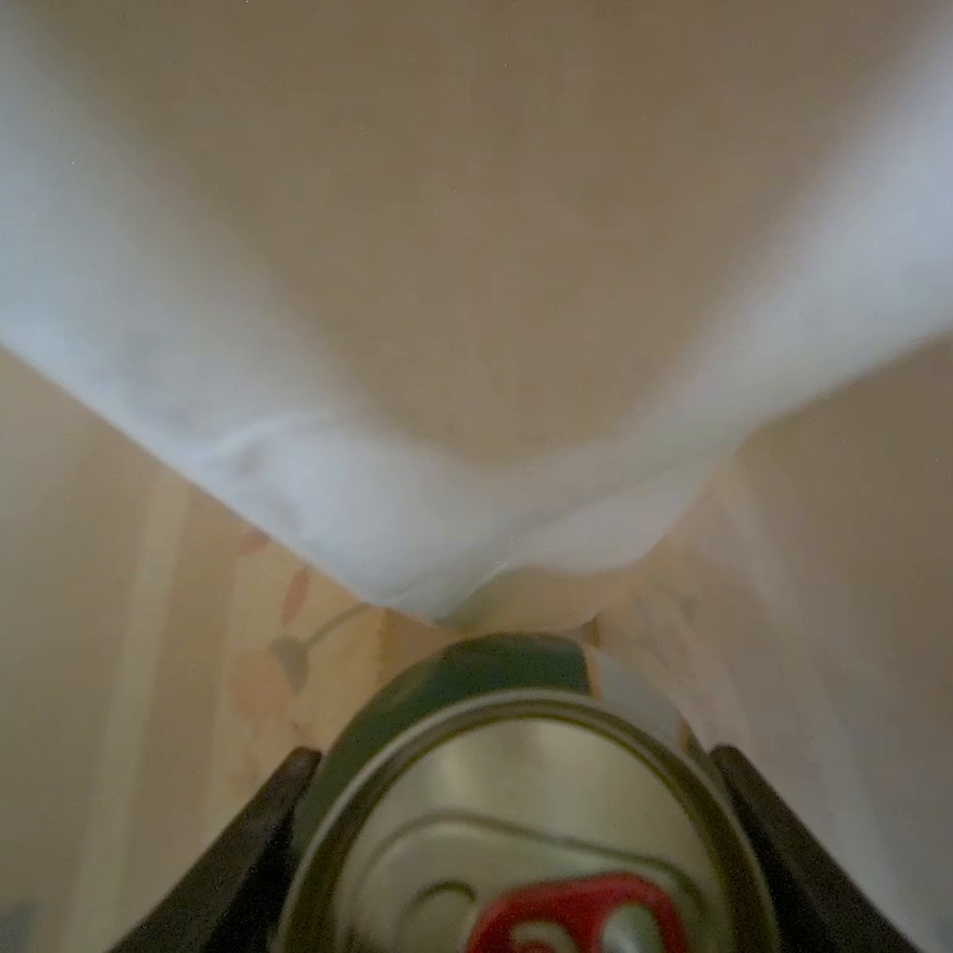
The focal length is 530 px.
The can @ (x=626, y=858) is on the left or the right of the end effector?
right

